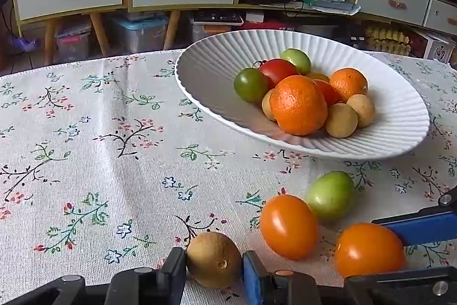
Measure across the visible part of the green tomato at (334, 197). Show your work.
Actual size ≈ 2.6 cm
Edges: (319, 177), (346, 213)
Size in the image = √((346 - 319)² + (213 - 177)²) = 45 px
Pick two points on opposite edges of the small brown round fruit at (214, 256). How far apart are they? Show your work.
Actual size ≈ 2.7 cm
Edges: (214, 231), (214, 289)
Size in the image = 289 - 231 = 58 px
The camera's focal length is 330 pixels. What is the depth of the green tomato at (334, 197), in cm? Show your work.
Depth = focal length × actual size / size in the image = 330 × 2.6 / 45 = 19.1 cm
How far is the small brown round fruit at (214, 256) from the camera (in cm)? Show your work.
Depth = focal length × actual size / size in the image = 330 × 2.7 / 58 = 15.4 cm
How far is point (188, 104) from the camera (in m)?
0.281
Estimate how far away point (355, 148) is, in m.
0.196
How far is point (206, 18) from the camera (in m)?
1.089
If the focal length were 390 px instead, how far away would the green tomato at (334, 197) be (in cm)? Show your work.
Depth = focal length × actual size / size in the image = 390 × 2.6 / 45 = 22.5 cm
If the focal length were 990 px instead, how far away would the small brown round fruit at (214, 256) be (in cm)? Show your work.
Depth = focal length × actual size / size in the image = 990 × 2.7 / 58 = 46.1 cm
